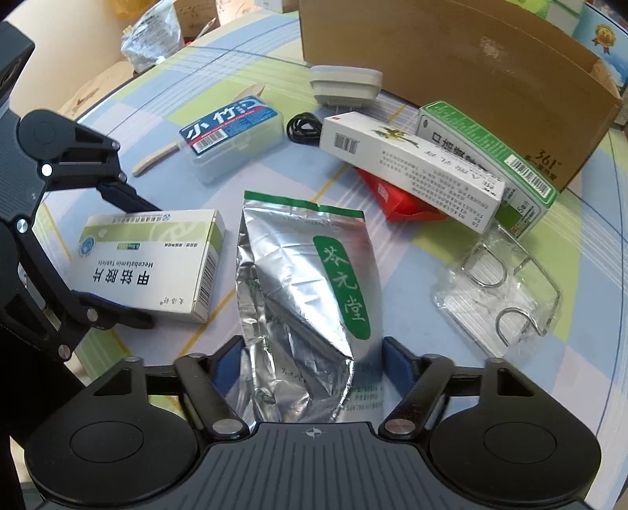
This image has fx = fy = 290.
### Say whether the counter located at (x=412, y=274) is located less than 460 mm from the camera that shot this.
yep

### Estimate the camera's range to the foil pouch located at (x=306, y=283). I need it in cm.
about 12.3 cm

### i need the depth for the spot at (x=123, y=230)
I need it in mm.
about 176 mm

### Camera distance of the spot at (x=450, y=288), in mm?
about 178 mm

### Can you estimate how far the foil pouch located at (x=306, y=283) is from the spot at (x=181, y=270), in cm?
about 8.5 cm

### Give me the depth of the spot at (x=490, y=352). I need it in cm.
about 15.7 cm

